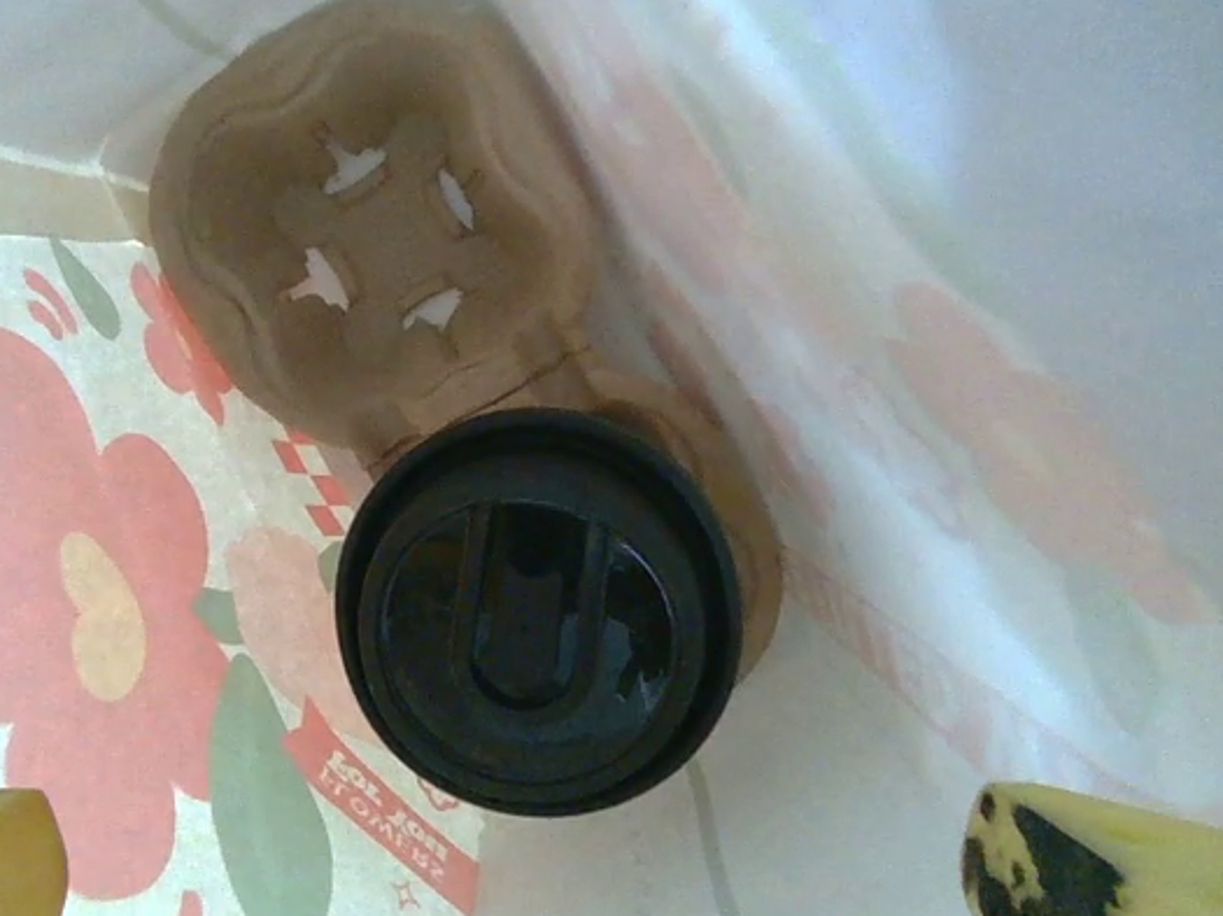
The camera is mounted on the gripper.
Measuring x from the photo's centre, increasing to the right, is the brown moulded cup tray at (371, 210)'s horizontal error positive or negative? negative
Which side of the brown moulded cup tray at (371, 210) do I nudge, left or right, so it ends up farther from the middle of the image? right
